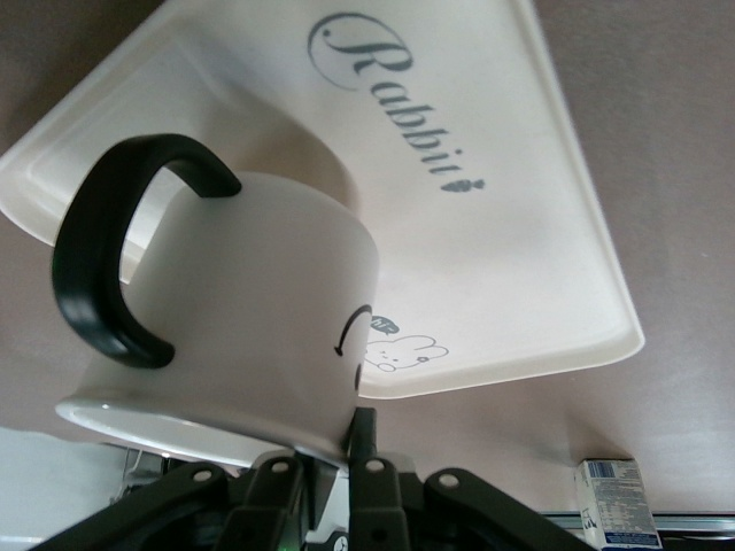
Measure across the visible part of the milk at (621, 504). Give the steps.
True size: about 8.8 cm
Opposite edges: (580, 512), (647, 500)
Apparent size = sqrt((647 - 580)^2 + (512 - 500)^2) = 68 px
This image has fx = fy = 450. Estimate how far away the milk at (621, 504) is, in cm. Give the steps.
Distance = focal length * true size / apparent size = 450 * 8.8 / 68 = 58.2 cm
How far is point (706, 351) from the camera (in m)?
0.308
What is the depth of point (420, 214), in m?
0.196
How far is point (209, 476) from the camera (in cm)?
11.0
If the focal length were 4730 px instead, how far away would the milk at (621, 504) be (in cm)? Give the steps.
Distance = focal length * true size / apparent size = 4730 * 8.8 / 68 = 612.1 cm
